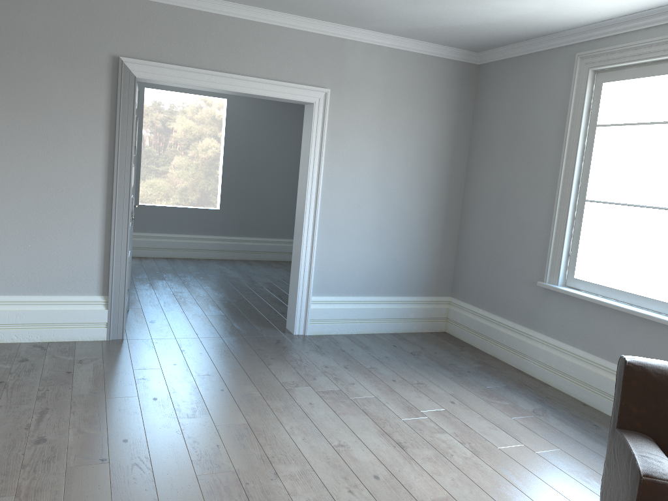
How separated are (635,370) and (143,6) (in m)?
4.08

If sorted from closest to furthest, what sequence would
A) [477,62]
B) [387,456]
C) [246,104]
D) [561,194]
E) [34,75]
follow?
1. [387,456]
2. [34,75]
3. [561,194]
4. [477,62]
5. [246,104]

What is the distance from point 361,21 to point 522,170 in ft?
6.07

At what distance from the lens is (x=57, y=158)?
4316mm

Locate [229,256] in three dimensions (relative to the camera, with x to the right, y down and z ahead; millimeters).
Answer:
(-1622, 155, 9018)

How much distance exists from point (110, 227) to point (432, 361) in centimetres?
283

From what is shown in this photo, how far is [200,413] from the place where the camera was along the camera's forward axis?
3437mm

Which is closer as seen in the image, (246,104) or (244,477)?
(244,477)

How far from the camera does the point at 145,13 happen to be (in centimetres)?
439

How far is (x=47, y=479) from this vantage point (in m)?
2.61

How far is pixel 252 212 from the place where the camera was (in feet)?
29.9

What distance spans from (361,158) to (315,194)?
1.81 ft

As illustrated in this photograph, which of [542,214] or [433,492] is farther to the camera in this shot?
[542,214]

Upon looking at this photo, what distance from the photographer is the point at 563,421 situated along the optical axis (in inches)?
151

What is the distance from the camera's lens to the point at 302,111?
30.0 ft

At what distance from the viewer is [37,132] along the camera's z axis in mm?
4239

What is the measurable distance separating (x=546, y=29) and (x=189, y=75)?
281 centimetres

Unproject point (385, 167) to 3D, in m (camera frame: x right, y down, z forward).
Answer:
(0.48, -0.74, 5.37)

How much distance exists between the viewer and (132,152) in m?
4.50

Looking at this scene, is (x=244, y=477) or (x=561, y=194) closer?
(x=244, y=477)

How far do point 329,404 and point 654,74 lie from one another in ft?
10.1

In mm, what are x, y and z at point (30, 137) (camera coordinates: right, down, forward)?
(-2215, -800, 4228)

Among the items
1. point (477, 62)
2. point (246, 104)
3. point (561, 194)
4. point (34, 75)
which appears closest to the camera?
point (34, 75)
